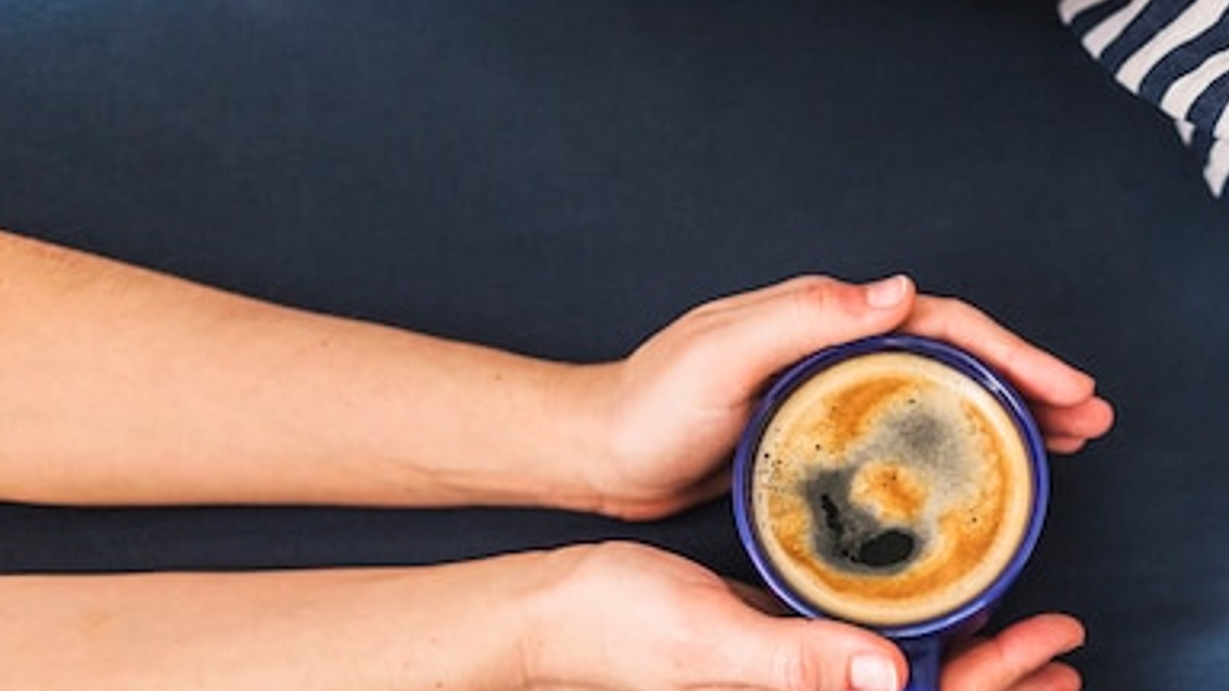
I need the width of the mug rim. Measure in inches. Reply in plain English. In reality, the mug rim is 3.3 inches wide.
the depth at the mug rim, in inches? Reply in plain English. The depth of the mug rim is 32.8 inches.
